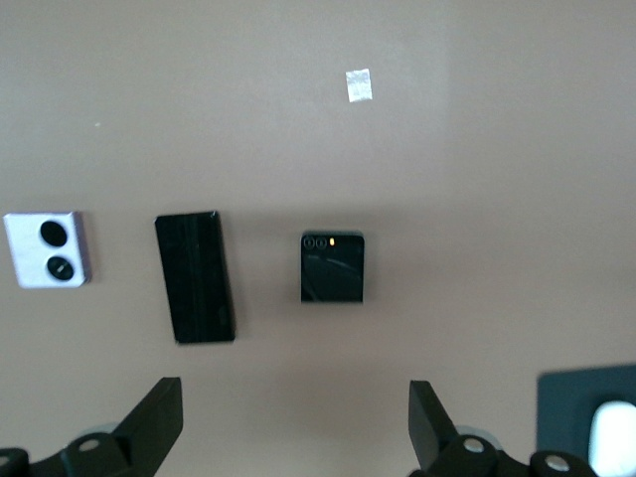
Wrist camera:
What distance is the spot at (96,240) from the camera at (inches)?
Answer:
17.4 inches
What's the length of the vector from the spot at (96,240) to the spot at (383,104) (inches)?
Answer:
14.0 inches
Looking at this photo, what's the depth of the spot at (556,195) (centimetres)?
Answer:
42.4 centimetres
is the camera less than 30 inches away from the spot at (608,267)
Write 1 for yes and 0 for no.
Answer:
1
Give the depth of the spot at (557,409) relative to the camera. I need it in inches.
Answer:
19.3 inches
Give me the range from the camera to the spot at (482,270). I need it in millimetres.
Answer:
446 millimetres
